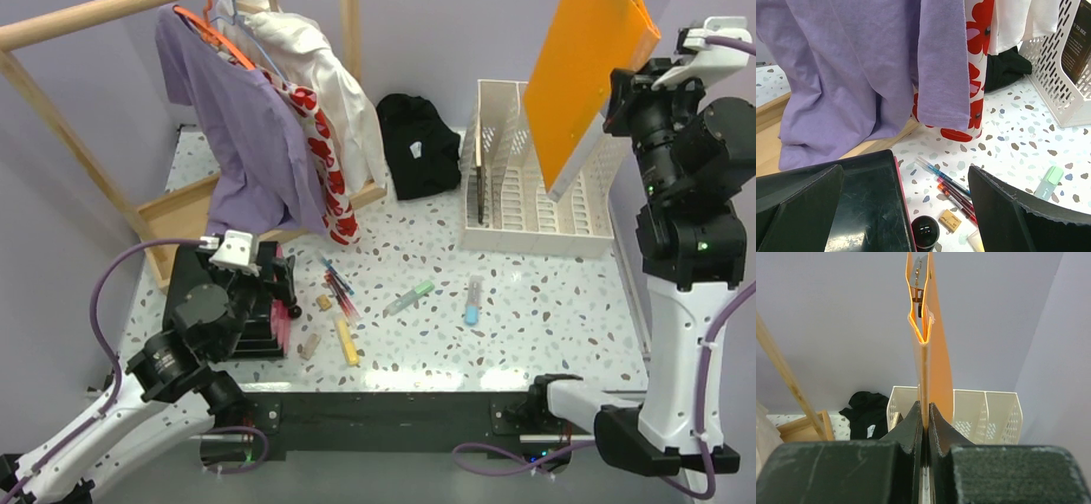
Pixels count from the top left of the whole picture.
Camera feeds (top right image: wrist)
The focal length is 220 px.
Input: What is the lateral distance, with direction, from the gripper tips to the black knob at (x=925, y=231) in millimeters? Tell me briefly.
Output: Close to 16 mm to the right.
